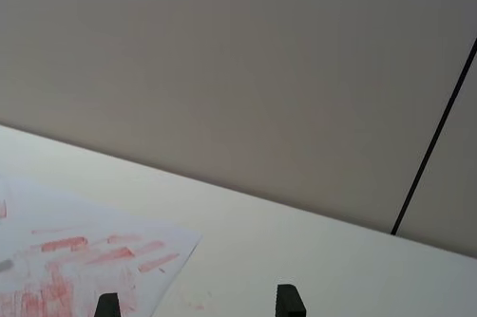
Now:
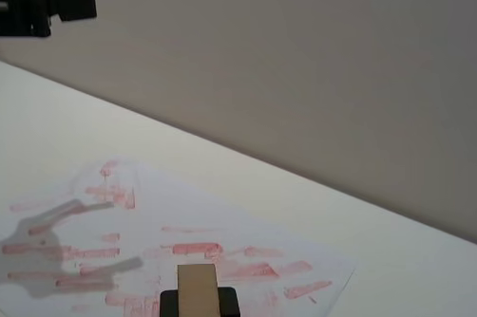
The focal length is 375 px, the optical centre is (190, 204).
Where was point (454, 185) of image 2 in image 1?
[274, 163]
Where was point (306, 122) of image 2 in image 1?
[158, 123]
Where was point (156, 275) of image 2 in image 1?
[26, 272]
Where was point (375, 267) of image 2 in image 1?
[216, 236]
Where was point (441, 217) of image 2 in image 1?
[271, 190]
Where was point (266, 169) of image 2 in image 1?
[131, 167]
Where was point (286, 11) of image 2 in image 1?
[124, 29]
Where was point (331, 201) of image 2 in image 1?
[185, 188]
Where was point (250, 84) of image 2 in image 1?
[106, 94]
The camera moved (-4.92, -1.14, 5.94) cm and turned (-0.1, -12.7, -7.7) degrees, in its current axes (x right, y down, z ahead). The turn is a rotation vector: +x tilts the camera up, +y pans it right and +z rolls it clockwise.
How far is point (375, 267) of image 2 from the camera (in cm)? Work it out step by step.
Same point in image 1: (216, 236)
Lens distortion: small
Corrected for the turn = (216, 236) rotated by (0.1, 12.7, 7.7) degrees = (297, 246)
Disparity in x = 297 - 375 = -78 px
Pixels from centre = 297 - 190 = 107 px
Depth = (focal length * move right - pixels from centre * move ahead) / disparity = (375 * (-4.92) - 107 * 5.94) / (-78) = (-1845 - 635.58) / (-78) = -2480.58 / (-78) = 31.8 cm
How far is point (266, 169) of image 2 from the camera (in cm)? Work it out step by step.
Same point in image 1: (131, 167)
Lens distortion: small
Corrected for the turn = (131, 167) rotated by (0.1, 12.7, 7.7) degrees = (220, 165)
Disparity in x = 220 - 266 = -46 px
Pixels from centre = 220 - 190 = 30 px
Depth = (focal length * move right - pixels from centre * move ahead) / disparity = (375 * (-4.92) - 30 * 5.94) / (-46) = (-1845 - 178.2) / (-46) = -2023.2 / (-46) = 44.0 cm
